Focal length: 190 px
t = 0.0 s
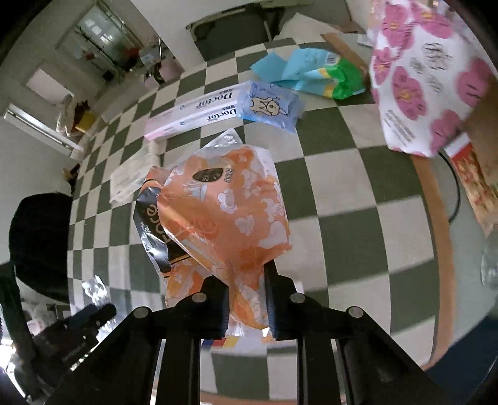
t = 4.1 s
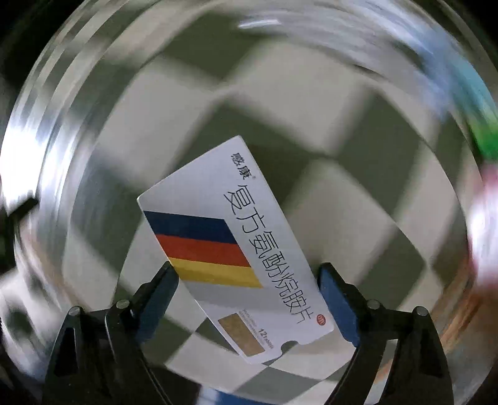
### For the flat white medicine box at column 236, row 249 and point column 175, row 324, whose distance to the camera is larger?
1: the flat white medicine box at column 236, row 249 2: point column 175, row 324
2

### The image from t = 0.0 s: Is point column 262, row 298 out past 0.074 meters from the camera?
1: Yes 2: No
1

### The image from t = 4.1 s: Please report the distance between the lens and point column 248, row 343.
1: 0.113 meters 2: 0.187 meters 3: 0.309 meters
1

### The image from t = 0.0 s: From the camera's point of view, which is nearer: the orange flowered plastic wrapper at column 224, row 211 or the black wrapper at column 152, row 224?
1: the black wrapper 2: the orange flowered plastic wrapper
2

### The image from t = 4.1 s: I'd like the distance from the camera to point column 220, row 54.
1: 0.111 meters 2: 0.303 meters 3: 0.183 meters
1

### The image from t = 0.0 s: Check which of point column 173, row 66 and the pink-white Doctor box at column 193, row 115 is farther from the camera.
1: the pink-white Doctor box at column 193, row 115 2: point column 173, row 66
2

